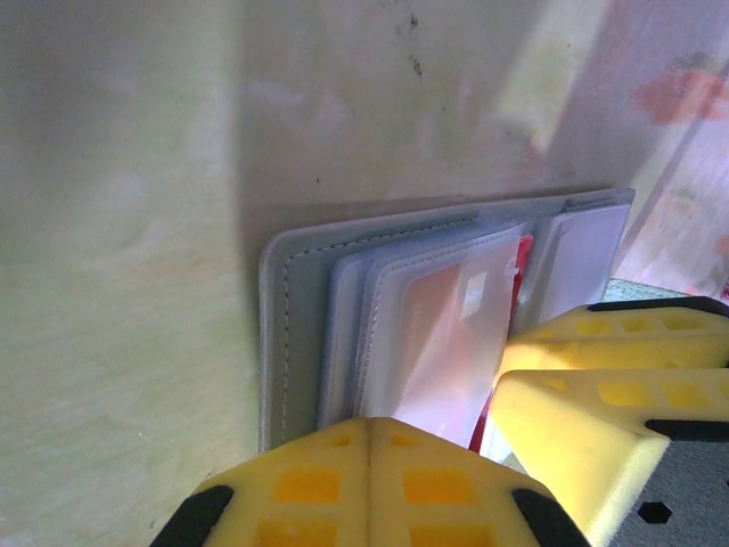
Input: Which is at less depth: the spot at pixel (597,245) or the spot at pixel (287,519)?
Output: the spot at pixel (287,519)
Input: how far away is the spot at pixel (486,311) from the camera in this shot
Spell it out.
Output: one hundred eleven millimetres
Input: Tell me the distance between the spot at pixel (597,245) and the spot at pixel (617,474). Spell it out.
Output: eighty-seven millimetres
Input: Report the point-to-point distance between the spot at pixel (486,311) and the spot at pixel (265,272). Spell it out.
Output: sixty-one millimetres
